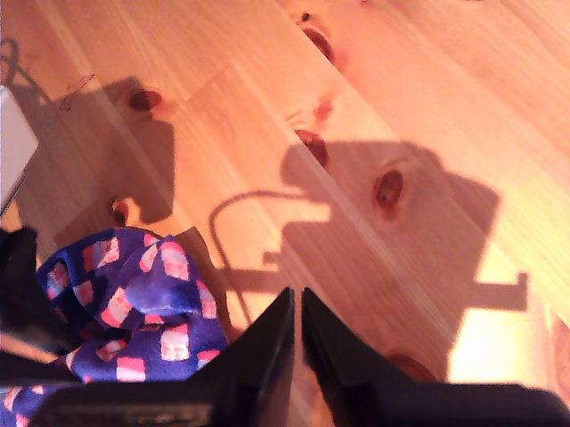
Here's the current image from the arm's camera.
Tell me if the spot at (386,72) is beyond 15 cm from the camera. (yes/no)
yes
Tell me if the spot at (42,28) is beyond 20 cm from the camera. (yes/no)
yes
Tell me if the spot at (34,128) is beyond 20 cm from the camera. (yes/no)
yes
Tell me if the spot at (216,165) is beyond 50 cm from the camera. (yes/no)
no
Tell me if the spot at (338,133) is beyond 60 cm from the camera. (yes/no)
no
